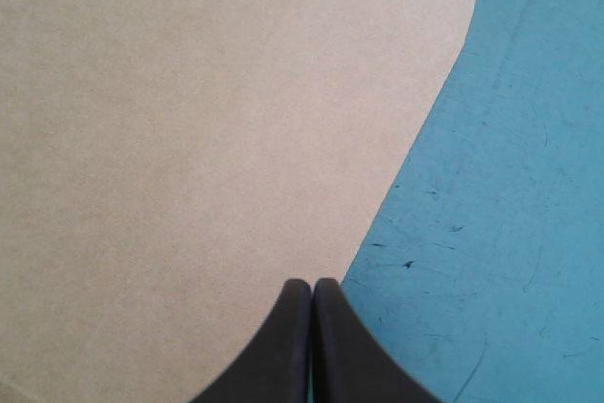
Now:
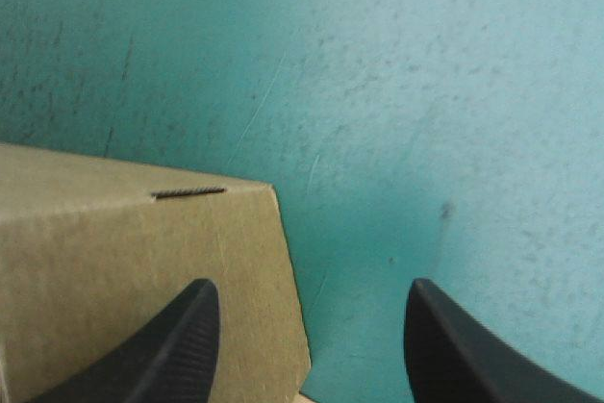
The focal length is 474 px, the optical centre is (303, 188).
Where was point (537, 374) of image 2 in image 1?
on the gripper
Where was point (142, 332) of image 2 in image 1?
on the gripper
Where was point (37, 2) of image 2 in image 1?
out of view
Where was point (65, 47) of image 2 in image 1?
out of view
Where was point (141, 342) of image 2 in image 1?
on the gripper
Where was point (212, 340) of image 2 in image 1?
on the gripper
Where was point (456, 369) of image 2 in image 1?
on the gripper
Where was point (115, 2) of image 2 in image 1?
out of view
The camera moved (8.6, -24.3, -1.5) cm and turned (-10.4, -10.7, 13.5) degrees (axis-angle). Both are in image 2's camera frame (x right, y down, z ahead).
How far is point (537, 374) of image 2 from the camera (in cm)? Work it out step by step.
Match in image 1: it moves with the camera, so can't triangulate
Estimated depth ≈ 7.8 cm
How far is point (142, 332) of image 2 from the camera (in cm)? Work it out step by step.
Match in image 1: it moves with the camera, so can't triangulate
Estimated depth ≈ 9.1 cm
